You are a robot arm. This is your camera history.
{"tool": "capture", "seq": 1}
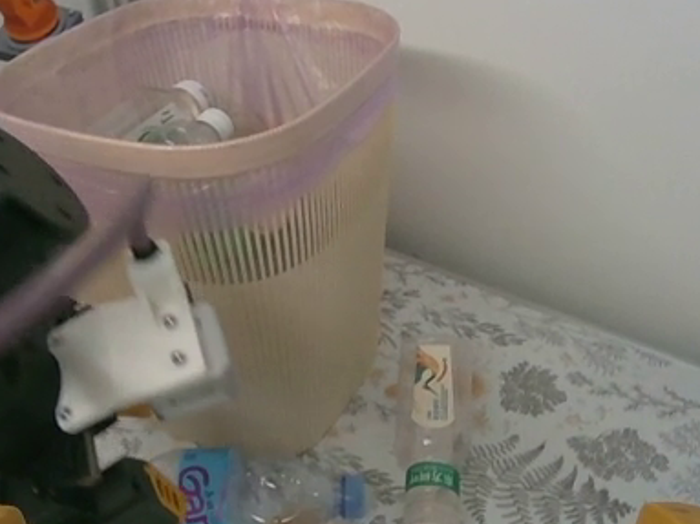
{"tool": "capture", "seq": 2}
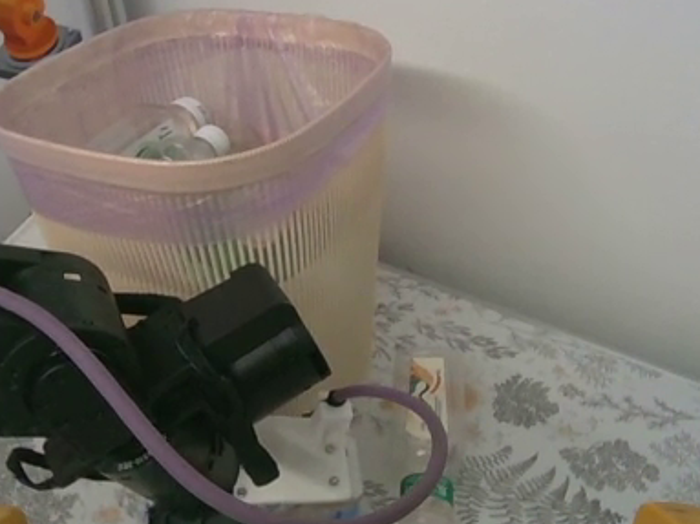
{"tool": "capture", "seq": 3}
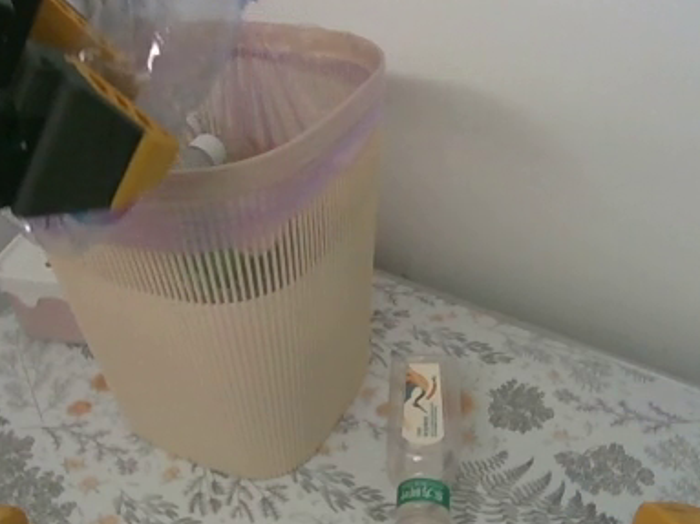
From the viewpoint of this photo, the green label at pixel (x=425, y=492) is 52.5 centimetres away.
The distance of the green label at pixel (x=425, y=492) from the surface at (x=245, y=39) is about 39.3 centimetres.
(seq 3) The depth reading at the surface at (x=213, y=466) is 58.1 centimetres.
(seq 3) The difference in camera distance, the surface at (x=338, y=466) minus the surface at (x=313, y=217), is 12.7 centimetres.
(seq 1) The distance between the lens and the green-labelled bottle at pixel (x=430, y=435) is 53.3 centimetres.
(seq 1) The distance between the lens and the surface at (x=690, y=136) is 60.3 centimetres.
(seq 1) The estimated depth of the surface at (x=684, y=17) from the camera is 56.0 centimetres.
